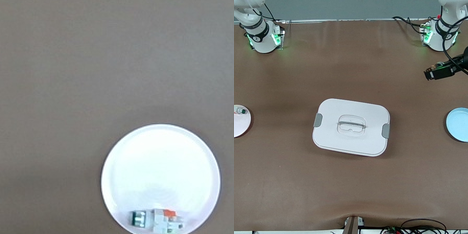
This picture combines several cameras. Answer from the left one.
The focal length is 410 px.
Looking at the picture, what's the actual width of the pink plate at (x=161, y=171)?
185 mm
